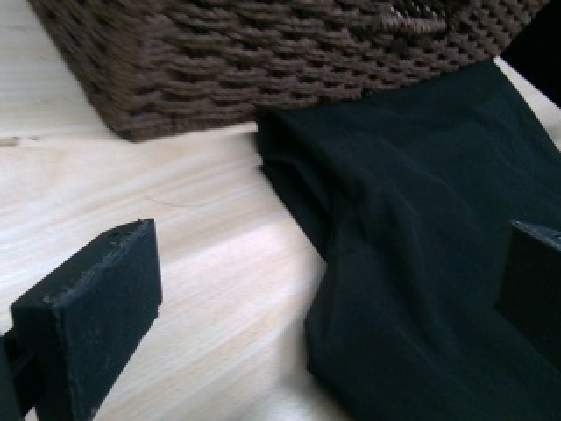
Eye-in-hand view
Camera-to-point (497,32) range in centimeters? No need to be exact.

33 cm

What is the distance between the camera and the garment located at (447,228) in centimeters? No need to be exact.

20 cm

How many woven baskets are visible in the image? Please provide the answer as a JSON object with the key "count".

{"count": 1}

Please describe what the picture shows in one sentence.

The picture shows a dark piece of fabric lying on a light wooden surface beside a brown woven basket, with the dark gripper fingers visible at the left and right edges.

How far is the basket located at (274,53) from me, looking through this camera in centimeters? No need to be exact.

20 cm

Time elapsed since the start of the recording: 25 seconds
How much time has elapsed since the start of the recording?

The elapsed time is 25 seconds.

